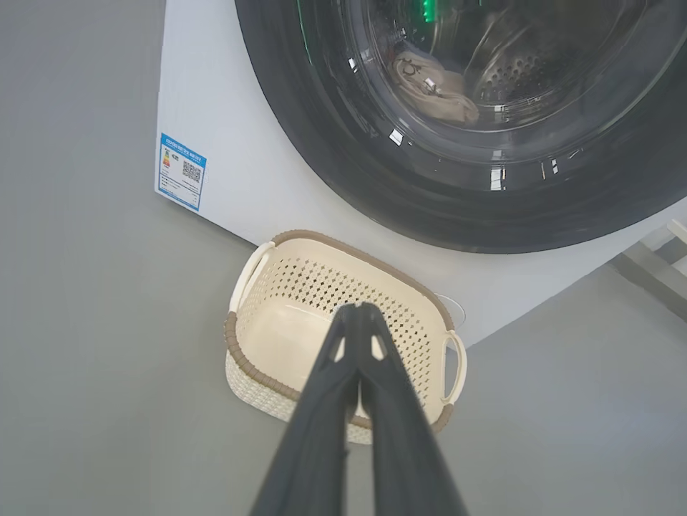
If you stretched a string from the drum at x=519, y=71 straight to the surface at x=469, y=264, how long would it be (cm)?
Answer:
Measured in 3D, the distance from the drum at x=519, y=71 to the surface at x=469, y=264 is 24.5 centimetres.
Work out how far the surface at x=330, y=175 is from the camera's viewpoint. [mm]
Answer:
Measured from the camera, the surface at x=330, y=175 is 395 millimetres away.
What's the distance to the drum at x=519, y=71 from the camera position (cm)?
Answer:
The camera sees the drum at x=519, y=71 at a depth of 35.0 centimetres.
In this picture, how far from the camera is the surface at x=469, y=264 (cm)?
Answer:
From the viewpoint of this photo, the surface at x=469, y=264 is 47.7 centimetres away.
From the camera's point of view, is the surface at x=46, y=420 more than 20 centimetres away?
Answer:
Yes
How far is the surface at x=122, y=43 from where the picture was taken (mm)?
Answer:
From where the picture was taken, the surface at x=122, y=43 is about 735 millimetres away.
